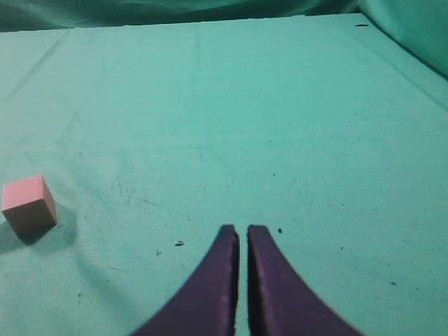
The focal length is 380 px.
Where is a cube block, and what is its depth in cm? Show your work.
Location: (28, 203)
Edges: (16, 181), (42, 234)
Apparent size = √((42 − 16)² + (234 − 181)²) = 59 px
Actual size ≈ 4.8 cm
Depth = focal length × actual size / apparent size = 380 × 4.8 / 59 = 30.9 cm
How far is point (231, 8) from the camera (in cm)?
70.7
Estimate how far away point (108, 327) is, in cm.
23.9
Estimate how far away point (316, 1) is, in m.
0.705
